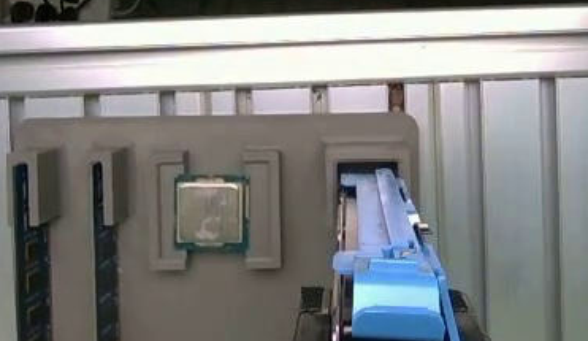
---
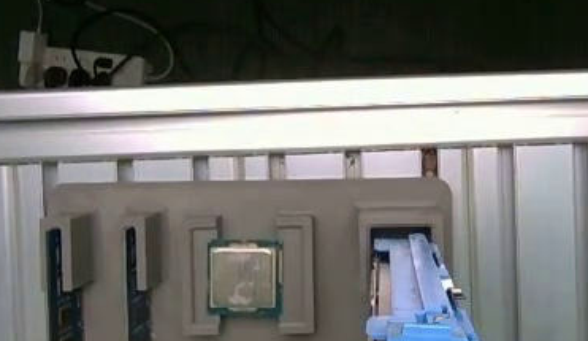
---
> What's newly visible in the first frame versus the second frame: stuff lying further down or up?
Down.
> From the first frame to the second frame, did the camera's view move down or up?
Up.
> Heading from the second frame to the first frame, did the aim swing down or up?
Down.
